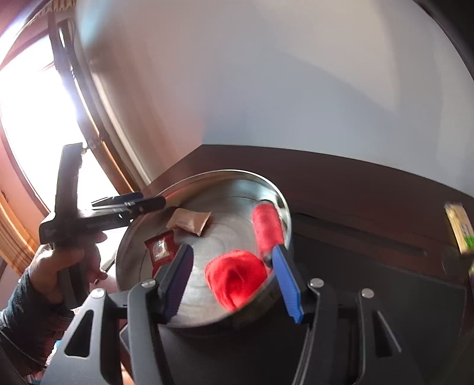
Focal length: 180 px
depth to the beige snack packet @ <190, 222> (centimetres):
27.6
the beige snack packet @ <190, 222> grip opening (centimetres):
3.5
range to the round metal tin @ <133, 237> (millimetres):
252
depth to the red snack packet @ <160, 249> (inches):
9.4
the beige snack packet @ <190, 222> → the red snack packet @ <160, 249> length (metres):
0.063
